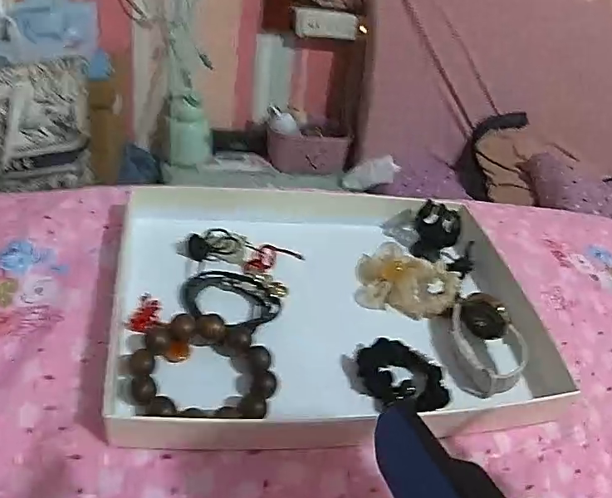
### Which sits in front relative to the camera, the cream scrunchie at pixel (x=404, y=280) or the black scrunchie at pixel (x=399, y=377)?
The black scrunchie is closer to the camera.

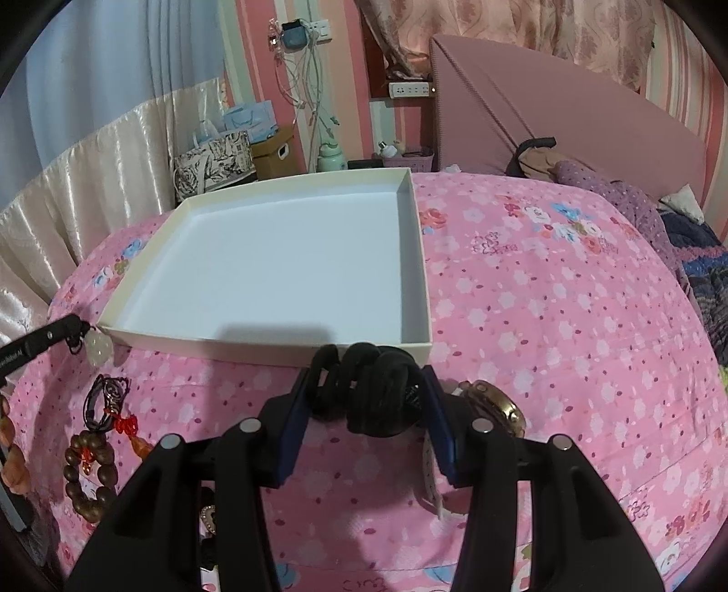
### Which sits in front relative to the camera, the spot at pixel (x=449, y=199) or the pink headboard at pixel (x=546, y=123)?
The spot at pixel (x=449, y=199) is closer to the camera.

